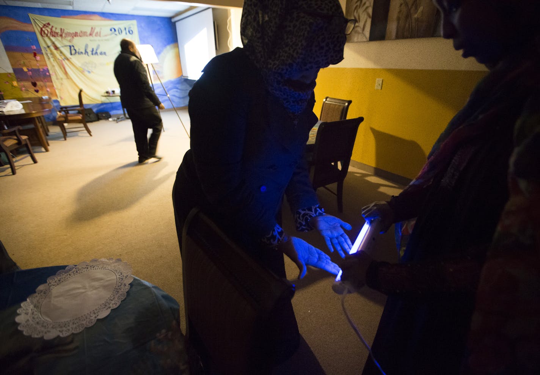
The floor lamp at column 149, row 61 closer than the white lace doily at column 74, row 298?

No.

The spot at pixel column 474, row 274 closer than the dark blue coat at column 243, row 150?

Yes.

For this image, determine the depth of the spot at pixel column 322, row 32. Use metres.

Estimated at 0.840 m.

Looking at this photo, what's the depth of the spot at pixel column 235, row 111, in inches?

Maybe 33.6 in.

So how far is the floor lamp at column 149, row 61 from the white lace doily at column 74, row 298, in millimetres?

Straight line: 3939 mm.

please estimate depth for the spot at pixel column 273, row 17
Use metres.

Roughly 0.851 m from the viewpoint.

